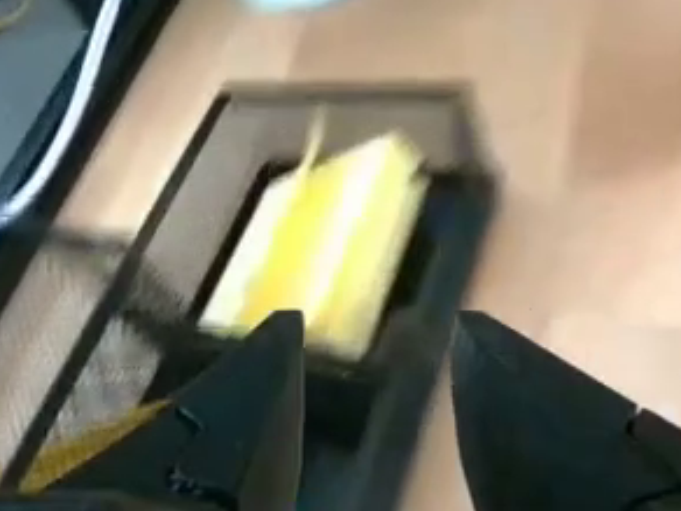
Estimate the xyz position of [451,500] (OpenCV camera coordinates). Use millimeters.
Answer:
(32, 72, 228)

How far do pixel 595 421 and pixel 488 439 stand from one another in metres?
0.02

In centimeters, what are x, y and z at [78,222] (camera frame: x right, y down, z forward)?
(-12.8, -1.6, 36.1)

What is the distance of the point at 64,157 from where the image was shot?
37.7 centimetres

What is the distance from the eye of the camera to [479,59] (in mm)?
334

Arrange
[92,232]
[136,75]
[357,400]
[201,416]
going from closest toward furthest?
[201,416] < [357,400] < [92,232] < [136,75]

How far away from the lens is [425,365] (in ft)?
0.76

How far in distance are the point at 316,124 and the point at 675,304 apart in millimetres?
132

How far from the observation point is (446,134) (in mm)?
265

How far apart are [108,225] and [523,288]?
0.20m

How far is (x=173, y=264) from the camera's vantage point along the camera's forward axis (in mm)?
258

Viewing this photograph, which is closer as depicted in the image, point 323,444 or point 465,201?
point 323,444

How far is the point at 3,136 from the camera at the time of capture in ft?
6.53

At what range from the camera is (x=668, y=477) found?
2.48 inches

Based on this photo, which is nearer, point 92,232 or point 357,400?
point 357,400

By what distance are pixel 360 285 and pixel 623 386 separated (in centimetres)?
8.4

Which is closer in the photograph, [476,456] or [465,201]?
[476,456]

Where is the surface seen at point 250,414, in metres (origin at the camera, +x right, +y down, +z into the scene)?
(-0.009, 0.015, 0.072)

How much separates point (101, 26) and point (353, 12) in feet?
0.43

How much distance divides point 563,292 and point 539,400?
185 millimetres

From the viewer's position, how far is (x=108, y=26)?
32.7 centimetres

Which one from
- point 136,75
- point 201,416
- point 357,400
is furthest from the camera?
point 136,75

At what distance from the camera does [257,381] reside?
0.08 metres
